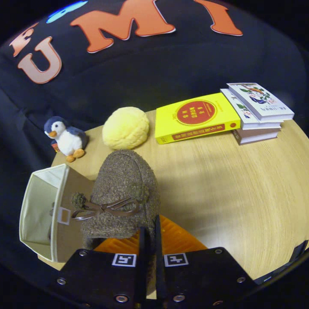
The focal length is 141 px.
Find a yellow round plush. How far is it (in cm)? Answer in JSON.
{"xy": [126, 127], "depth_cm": 40.0}
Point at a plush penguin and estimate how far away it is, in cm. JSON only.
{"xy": [66, 137], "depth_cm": 48.6}
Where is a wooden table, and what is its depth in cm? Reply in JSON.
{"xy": [250, 202], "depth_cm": 26.1}
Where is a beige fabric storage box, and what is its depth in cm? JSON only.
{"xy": [44, 213], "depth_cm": 31.7}
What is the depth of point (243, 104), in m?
0.362
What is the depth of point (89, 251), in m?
0.065
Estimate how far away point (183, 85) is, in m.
0.510
